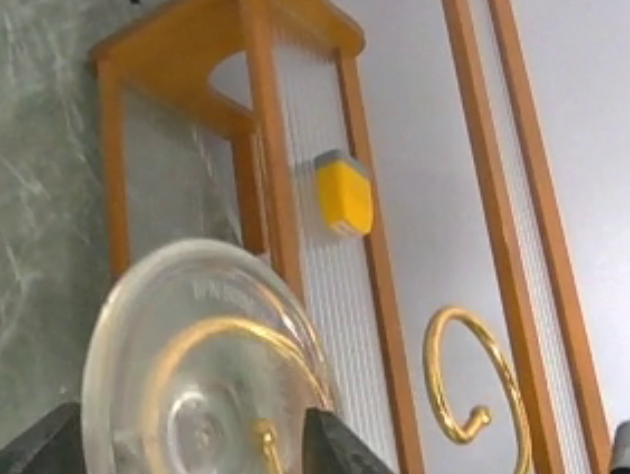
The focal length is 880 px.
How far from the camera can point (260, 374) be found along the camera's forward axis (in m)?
0.174

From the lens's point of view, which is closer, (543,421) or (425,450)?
(543,421)

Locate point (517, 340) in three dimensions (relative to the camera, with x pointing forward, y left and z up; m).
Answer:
(0.433, -0.097, -0.051)

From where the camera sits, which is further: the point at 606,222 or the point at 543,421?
the point at 606,222

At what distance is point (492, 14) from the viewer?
58.3 cm

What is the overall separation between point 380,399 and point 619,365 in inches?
9.82

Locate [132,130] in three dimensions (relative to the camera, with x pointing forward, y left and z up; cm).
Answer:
(69.1, 14.4, 8.3)

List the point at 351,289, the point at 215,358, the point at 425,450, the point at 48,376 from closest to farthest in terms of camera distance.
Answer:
the point at 215,358
the point at 48,376
the point at 351,289
the point at 425,450

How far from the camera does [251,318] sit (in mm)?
179

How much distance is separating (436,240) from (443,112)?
0.107 metres

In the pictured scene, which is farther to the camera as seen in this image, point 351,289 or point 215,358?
point 351,289

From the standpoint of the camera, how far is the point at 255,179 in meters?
0.790

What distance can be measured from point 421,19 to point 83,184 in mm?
298

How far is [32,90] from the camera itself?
2.022ft

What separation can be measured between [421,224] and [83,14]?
327 mm

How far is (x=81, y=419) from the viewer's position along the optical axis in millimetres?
132

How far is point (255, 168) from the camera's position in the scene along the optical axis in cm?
79.3

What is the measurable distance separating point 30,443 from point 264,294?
77 millimetres

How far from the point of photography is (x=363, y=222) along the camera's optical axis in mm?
606

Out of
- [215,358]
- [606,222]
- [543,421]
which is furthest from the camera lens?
[606,222]

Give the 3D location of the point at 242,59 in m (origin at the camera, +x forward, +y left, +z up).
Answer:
(0.720, 0.060, 0.142)

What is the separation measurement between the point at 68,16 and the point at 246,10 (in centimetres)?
16.7

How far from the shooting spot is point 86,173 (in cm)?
63.7
